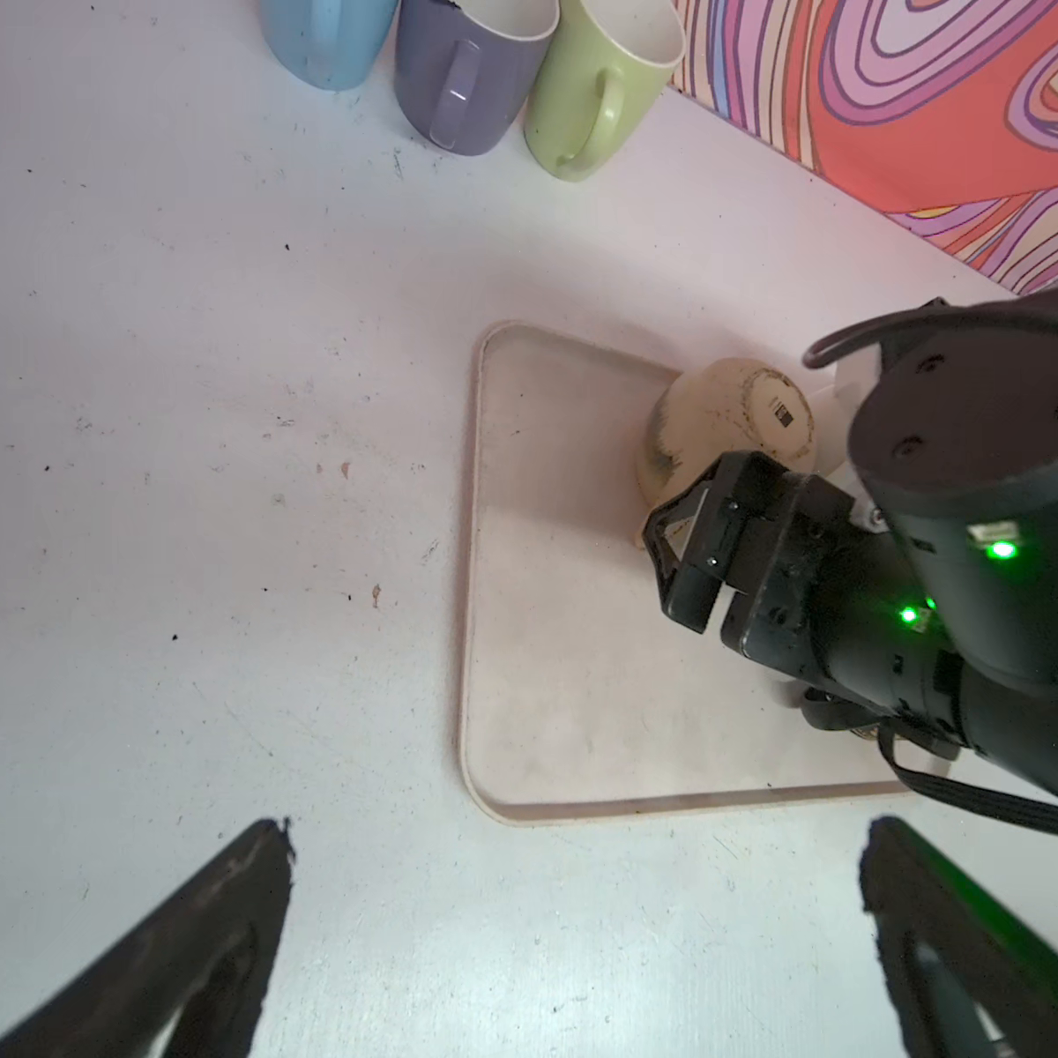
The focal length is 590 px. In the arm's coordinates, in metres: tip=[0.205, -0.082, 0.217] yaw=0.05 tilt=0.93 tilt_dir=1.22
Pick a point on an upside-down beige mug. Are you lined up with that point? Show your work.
Upside-down beige mug: at (728, 431)
Going straight down, the gripper lands at: (352, 795)
Gap right in the image ≈ 0.162 m
Gap up in the image ≈ 0.171 m
Image right, in the arm's axes = (cos(yaw), sin(yaw)) = (cos(0.05), sin(0.05)) = (0.999, 0.050)
Image up, in the arm's axes = (-sin(yaw), cos(yaw)) = (-0.050, 0.999)
Move = gap right * image right + gap up * image up = 0.162 * (0.999, 0.050) + 0.171 * (-0.050, 0.999) = (0.153, 0.179) m
Goal = tip + move = (0.205, -0.082) + (0.153, 0.179) = (0.358, 0.097) m
Distance to move = sqrt(0.153^2 + 0.179^2) = 0.235 m
Lined up (within 0.02 m)? 0.235 >= 0.02, so no
